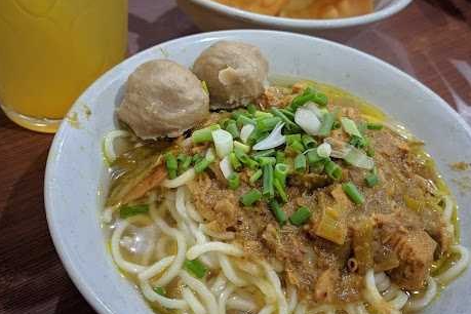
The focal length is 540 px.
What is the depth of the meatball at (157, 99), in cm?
20.8
